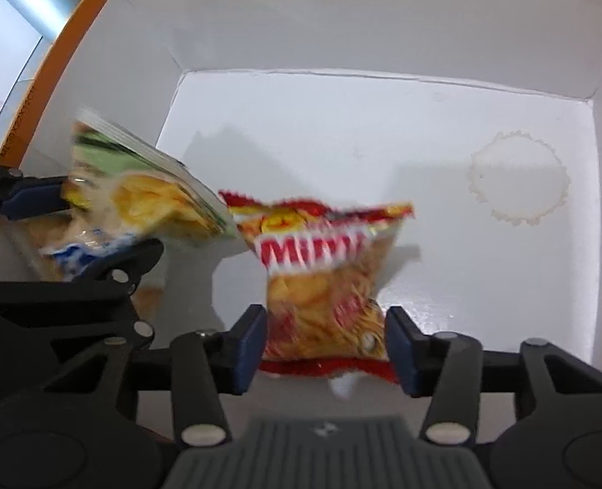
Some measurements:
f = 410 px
1. am i right that point (83, 192) is further from camera than point (553, 86)
(Y/N)
N
2. Would you say point (313, 290) or point (486, 273) is farther from the camera?
point (486, 273)
3. Which is further into the scene, point (427, 137) or the red Mimi snack bag located at (328, 287)?
point (427, 137)
